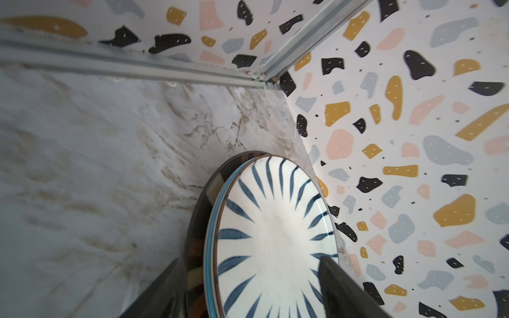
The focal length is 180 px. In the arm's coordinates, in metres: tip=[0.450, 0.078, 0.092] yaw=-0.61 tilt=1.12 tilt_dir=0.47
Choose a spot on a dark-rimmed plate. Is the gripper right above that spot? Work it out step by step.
Dark-rimmed plate: pixel (198, 247)
Where the gripper would land: (193, 268)
Gap right in the image ≈ 0.002 m
Gap up in the image ≈ 0.013 m
Image right, in the arm's axes = (cos(yaw), sin(yaw)) = (cos(-0.61), sin(-0.61)) = (0.820, -0.573)
Image up, in the arm's axes = (-sin(yaw), cos(yaw)) = (0.573, 0.820)
Move = gap right × image right + gap up × image up = 0.002 × (0.820, -0.573) + 0.013 × (0.573, 0.820) = (0.009, 0.010) m
Target = tip + move = (0.450, 0.078) + (0.009, 0.010) = (0.459, 0.088) m
Length of the move = √(0.009² + 0.010²) = 0.013 m
Lined up (within 0.02 m)? 0.013 < 0.02, so yes
